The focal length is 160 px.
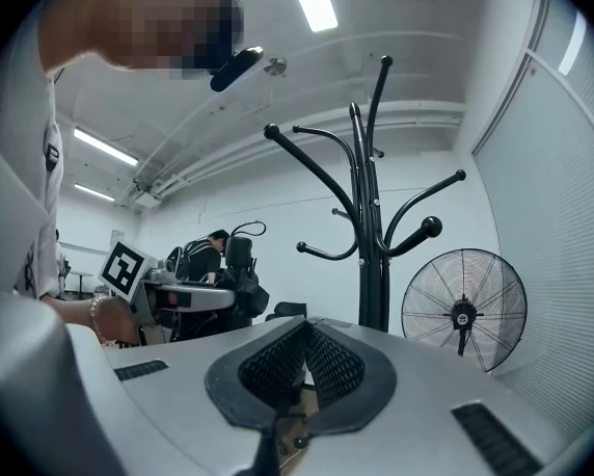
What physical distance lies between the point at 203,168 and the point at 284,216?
4.858ft

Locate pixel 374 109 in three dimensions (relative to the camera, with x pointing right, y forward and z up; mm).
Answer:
(149, 236, 254)

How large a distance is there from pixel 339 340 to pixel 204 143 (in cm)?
323.7

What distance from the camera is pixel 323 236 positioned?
1.575m

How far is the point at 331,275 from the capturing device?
4.727ft

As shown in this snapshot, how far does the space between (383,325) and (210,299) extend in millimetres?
260

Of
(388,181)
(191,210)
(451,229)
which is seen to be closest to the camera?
(451,229)

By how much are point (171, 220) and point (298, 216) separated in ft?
9.959

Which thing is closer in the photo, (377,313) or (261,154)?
(377,313)

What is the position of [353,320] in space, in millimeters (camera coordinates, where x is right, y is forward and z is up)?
(500, 1262, -745)

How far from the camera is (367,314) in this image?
0.727 ft

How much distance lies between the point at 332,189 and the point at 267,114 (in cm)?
230.3

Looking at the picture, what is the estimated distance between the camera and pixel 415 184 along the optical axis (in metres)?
1.319

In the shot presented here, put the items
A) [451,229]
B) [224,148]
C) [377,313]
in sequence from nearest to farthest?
[377,313] < [451,229] < [224,148]

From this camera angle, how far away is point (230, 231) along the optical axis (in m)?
2.116

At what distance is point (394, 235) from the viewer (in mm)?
1303

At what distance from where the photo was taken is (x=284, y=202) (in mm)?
1872

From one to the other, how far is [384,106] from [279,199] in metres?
1.494

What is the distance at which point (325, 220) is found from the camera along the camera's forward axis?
160.8 cm

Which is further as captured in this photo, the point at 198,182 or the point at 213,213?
the point at 198,182

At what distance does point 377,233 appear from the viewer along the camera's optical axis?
23.0 cm

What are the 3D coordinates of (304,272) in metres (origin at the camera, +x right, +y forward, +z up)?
(0.077, 1.552, -0.350)

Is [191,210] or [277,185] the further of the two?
[191,210]
